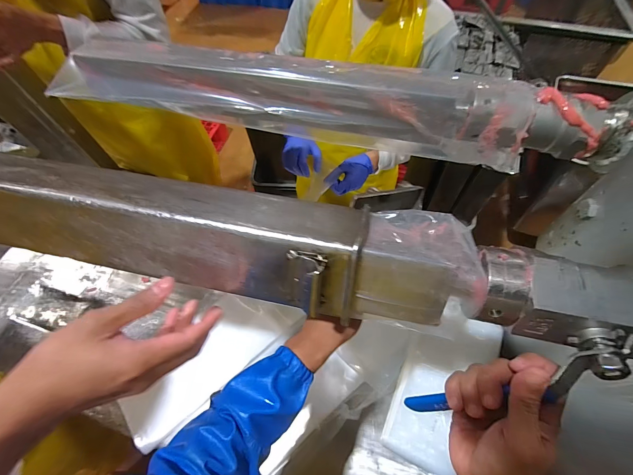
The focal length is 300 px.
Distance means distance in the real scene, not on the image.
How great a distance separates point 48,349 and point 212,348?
0.60m

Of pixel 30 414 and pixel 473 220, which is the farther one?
pixel 473 220

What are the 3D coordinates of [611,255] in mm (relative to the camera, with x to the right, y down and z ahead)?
(343, 21, 351)

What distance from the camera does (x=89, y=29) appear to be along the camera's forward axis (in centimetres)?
63.0

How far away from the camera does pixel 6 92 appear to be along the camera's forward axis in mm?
631

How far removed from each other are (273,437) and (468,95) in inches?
19.36

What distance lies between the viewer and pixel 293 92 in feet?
1.47

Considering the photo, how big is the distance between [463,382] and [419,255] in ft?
0.46

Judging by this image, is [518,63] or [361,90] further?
[518,63]

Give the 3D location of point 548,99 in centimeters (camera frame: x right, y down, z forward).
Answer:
(31.1, -18.5, 40.5)

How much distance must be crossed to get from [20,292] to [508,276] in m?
1.16

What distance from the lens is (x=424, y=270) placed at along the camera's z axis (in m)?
0.27

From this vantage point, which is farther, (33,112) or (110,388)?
(33,112)

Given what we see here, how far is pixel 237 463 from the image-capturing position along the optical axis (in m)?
0.30

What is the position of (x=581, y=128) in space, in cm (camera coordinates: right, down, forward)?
(35.0, -14.3, 39.8)

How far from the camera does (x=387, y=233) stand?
0.994 feet

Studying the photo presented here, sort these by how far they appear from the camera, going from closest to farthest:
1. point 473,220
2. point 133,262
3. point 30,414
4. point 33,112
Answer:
point 30,414 → point 133,262 → point 33,112 → point 473,220

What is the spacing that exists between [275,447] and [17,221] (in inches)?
23.59

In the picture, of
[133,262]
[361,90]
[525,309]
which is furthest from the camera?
[361,90]

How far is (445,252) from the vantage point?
0.899 feet

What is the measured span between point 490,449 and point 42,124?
1022mm

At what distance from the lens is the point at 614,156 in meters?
0.41

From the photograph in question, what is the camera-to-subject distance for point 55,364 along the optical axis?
0.742 ft
